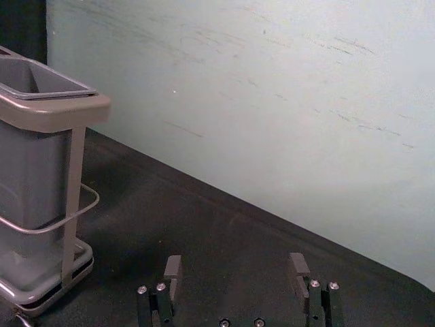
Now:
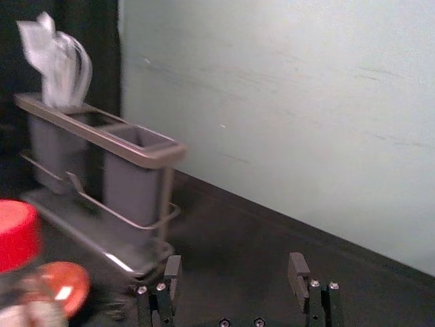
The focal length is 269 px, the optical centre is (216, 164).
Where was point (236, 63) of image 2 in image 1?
[194, 16]
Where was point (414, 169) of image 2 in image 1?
[373, 155]
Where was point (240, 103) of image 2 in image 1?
[196, 65]
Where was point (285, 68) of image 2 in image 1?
[251, 28]
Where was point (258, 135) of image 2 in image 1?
[215, 105]
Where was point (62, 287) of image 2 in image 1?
out of view
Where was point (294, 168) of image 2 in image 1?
[252, 146]
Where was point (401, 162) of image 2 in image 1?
[362, 146]
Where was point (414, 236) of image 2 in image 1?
[363, 221]
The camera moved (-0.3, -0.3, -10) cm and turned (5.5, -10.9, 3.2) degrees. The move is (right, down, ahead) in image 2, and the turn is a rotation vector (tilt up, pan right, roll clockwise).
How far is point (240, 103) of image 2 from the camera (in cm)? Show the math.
In image 1: (196, 65)
Lens distortion: small
With the camera's turn undone = (196, 65) rotated by (-5.5, 10.9, -3.2) degrees = (243, 93)
Parallax in y = 93 - 103 = -10 px
Pixels from centre = 93 - 164 = -71 px
Depth = (focal length * move down - pixels from centre * move ahead) / parallax = (269 * (-0.3) - (-71) * (-10)) / (-10) = (-80.7 - 710) / (-10) = -790.7 / (-10) = 79.1 cm
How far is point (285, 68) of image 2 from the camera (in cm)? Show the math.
In image 1: (251, 28)
Lens distortion: small
With the camera's turn undone = (251, 28) rotated by (-5.5, 10.9, -3.2) degrees = (295, 51)
Parallax in y = 51 - 68 = -17 px
Pixels from centre = 51 - 164 = -113 px
Depth = (focal length * move down - pixels from centre * move ahead) / parallax = (269 * (-0.3) - (-113) * (-10)) / (-17) = (-80.7 - 1130) / (-17) = -1210.7 / (-17) = 71.2 cm
